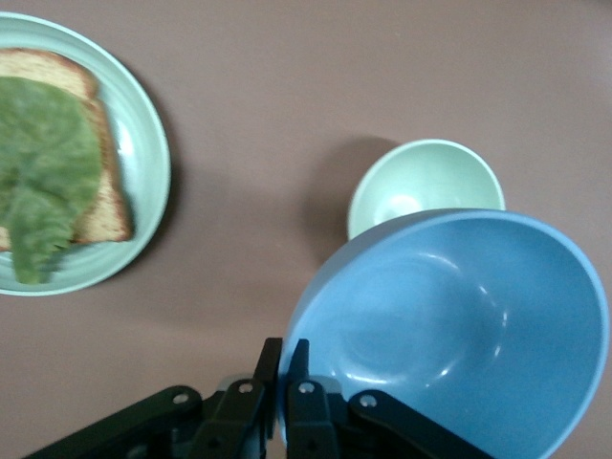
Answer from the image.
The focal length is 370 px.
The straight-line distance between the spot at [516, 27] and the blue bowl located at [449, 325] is 0.310 m.
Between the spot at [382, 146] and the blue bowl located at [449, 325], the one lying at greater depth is the spot at [382, 146].
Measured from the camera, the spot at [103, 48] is 0.284 m away.
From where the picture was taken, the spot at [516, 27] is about 0.344 m away.
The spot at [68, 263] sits 0.297 m from the camera.
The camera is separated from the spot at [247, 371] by 0.347 m.
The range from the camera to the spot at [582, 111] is 0.370 m.
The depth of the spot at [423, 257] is 0.180 m.
